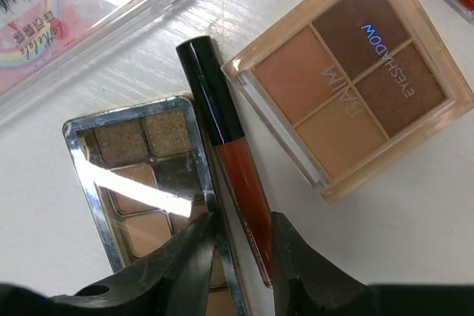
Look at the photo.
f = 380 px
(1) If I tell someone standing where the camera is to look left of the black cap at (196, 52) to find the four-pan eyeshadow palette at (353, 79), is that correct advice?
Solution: no
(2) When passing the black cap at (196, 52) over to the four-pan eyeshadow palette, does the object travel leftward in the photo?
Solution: no
